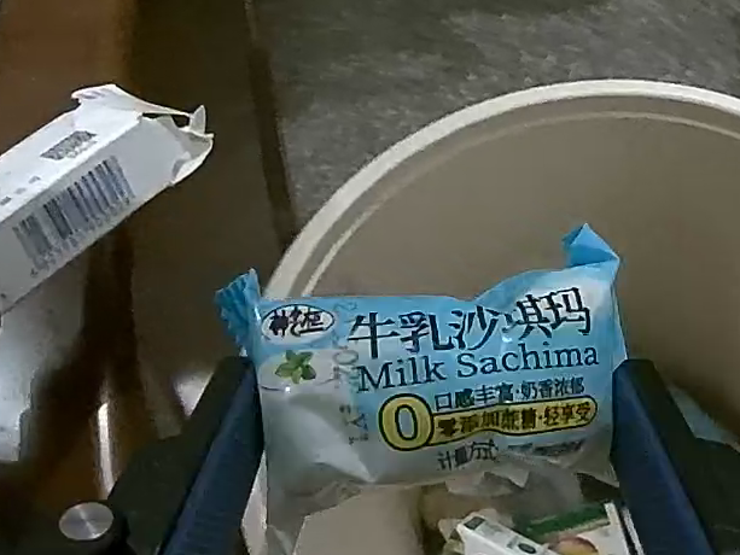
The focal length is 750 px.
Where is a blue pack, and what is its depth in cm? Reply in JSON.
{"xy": [379, 390], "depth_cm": 10.7}
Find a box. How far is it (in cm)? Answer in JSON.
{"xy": [38, 205], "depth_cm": 14.4}
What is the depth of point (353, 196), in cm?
29.5
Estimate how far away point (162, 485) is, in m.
0.084
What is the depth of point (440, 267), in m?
0.341
